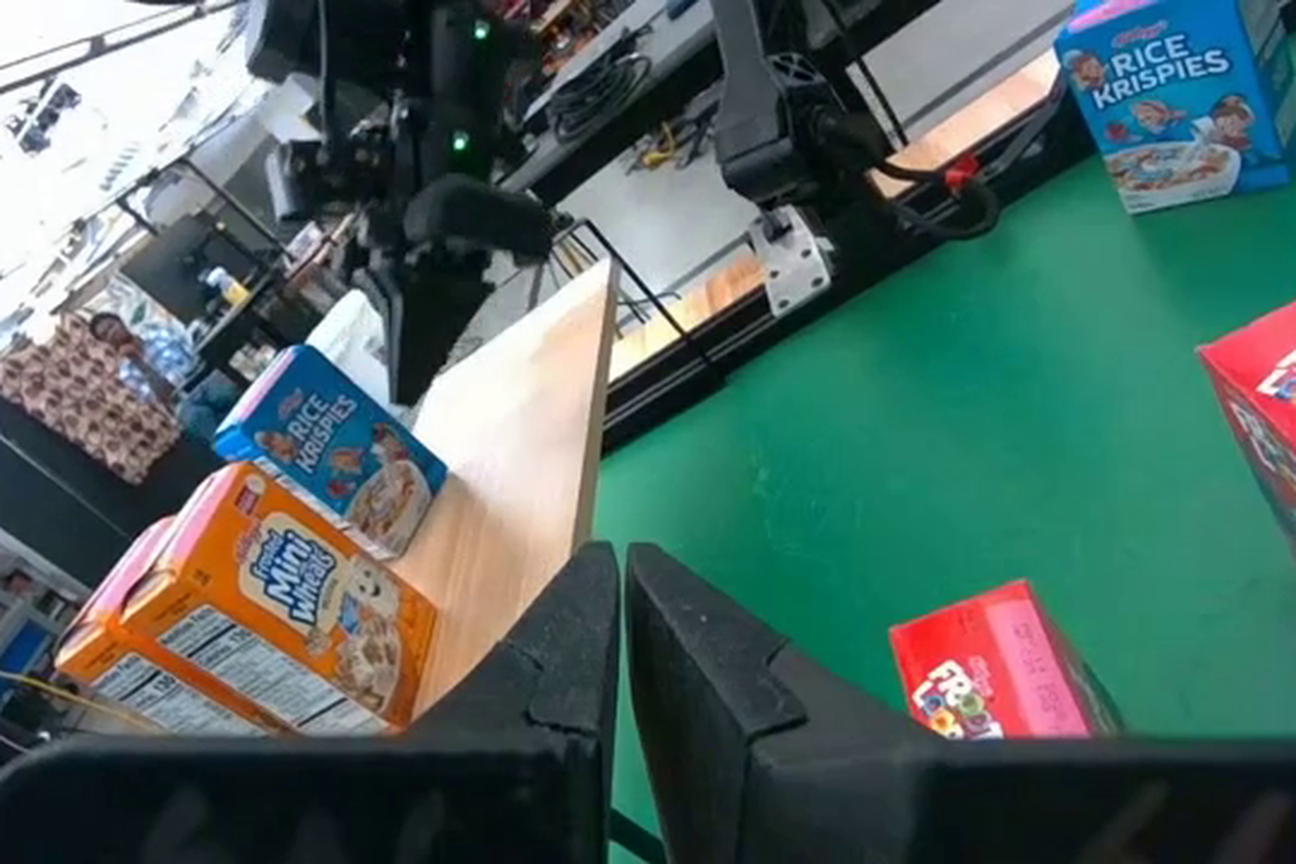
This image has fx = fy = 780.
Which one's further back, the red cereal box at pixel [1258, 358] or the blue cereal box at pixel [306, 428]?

blue cereal box

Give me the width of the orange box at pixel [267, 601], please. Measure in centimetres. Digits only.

8.0

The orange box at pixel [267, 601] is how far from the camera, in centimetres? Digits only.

31.2

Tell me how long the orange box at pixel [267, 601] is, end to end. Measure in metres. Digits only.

0.124

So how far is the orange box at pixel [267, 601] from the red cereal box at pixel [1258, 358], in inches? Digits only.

13.3

